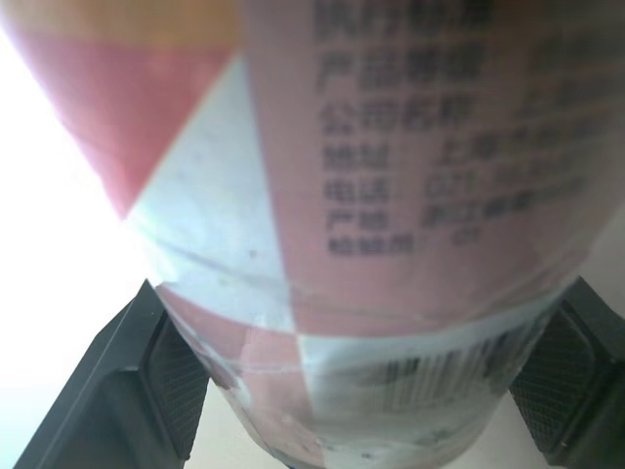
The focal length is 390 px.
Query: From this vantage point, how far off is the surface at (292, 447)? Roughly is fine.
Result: about 6 centimeters
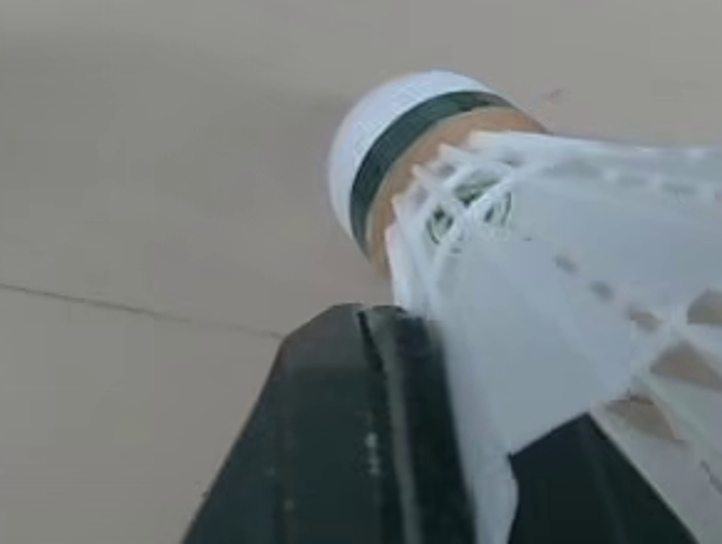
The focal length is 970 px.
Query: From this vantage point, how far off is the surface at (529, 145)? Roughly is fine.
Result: about 11 centimeters
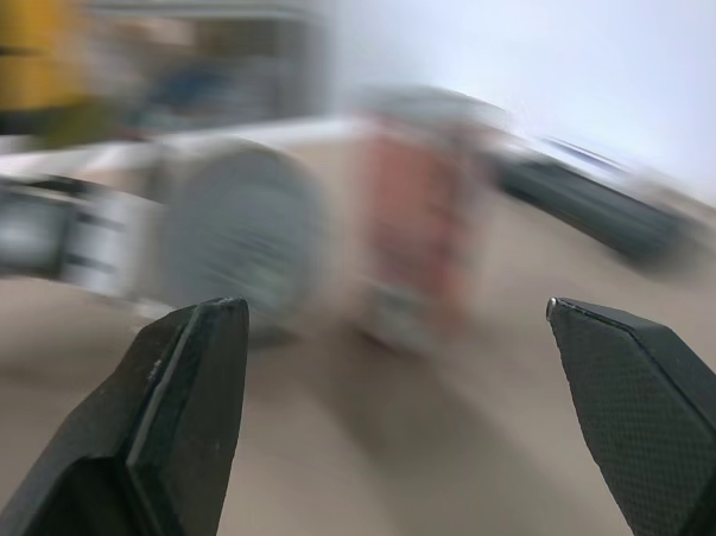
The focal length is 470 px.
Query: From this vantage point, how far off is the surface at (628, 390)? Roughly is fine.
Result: about 7 centimeters
